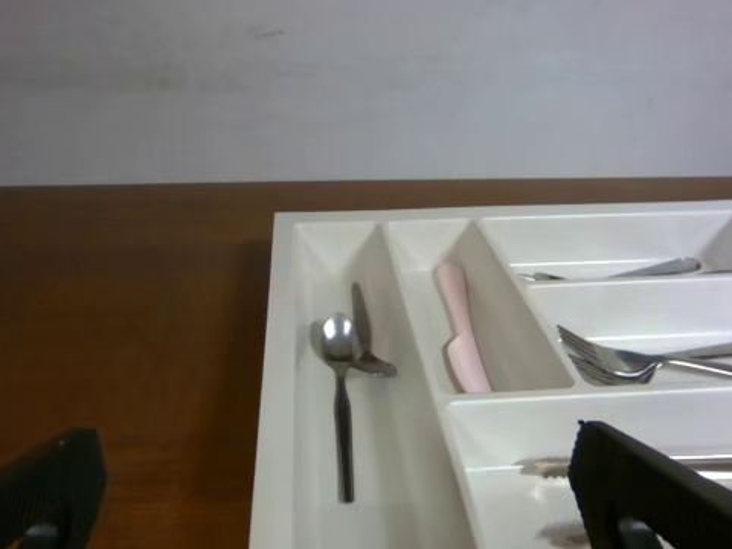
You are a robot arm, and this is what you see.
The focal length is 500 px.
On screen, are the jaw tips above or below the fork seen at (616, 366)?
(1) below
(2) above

1

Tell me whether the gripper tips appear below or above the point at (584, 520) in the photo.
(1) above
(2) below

1

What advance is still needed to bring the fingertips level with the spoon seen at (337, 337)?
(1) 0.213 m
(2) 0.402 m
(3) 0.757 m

1

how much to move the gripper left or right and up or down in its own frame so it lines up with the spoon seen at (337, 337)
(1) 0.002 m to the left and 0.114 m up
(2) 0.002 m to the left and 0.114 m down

2

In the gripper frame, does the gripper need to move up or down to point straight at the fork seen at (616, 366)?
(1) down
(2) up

1

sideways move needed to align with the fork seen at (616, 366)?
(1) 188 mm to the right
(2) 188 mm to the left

1

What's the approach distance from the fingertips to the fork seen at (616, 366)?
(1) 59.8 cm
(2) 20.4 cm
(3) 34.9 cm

2

